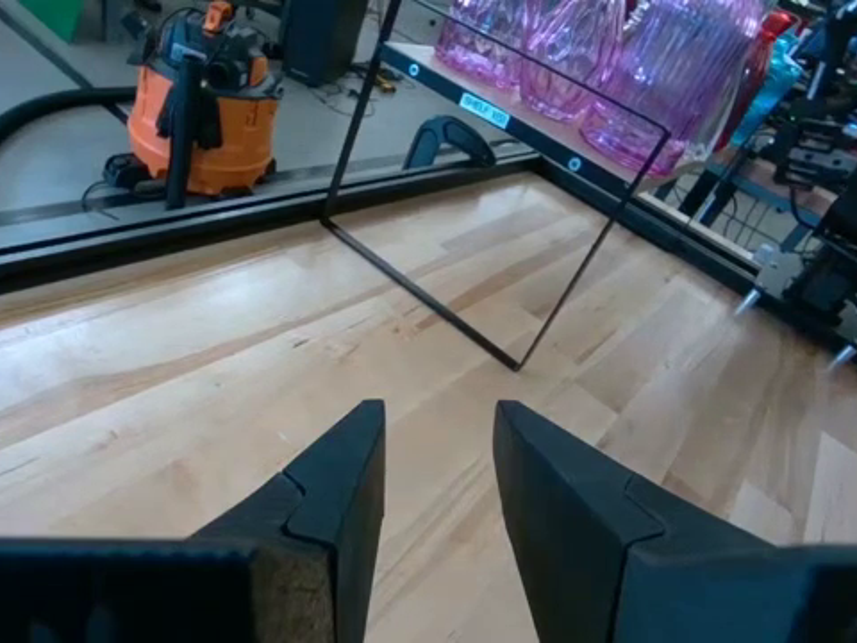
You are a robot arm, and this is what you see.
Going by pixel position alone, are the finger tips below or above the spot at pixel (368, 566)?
Above.

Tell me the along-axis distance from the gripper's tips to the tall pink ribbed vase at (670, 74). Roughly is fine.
26 centimetres.

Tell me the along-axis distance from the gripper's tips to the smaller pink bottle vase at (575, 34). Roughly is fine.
30 centimetres.

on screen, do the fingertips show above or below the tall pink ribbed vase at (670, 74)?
Below.

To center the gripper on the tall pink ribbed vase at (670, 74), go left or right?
Right.

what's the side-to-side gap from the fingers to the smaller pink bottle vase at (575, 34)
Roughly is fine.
Right: 10 centimetres.

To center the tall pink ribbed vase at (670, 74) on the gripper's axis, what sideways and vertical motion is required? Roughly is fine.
Right: 15 centimetres / up: 8 centimetres.

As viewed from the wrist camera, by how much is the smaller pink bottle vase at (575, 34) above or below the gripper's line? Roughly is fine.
Up: 10 centimetres.

